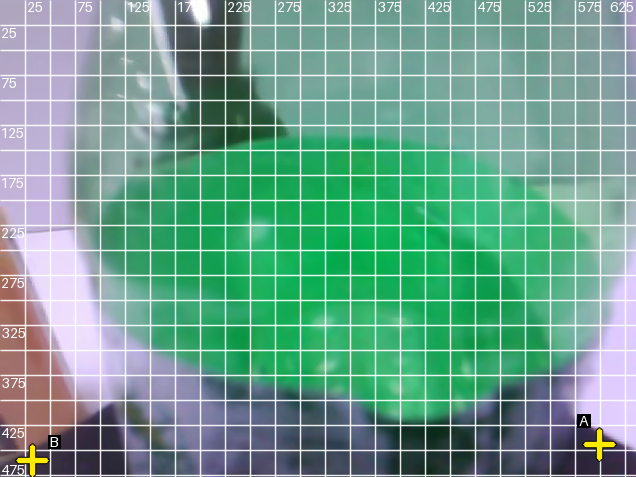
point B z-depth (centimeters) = 6.4
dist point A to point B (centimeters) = 7.7
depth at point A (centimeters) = 6.9
